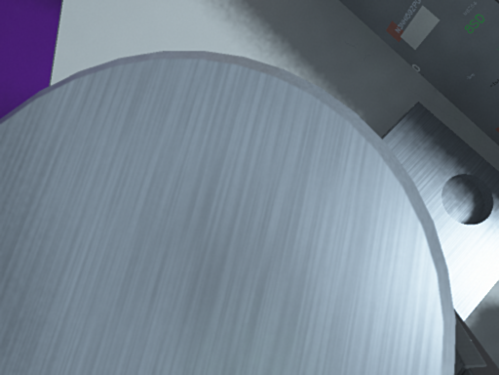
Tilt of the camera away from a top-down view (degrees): 12
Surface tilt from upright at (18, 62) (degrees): 90
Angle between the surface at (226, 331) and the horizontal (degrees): 0
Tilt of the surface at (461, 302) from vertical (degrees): 90
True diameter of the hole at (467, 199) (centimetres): 2
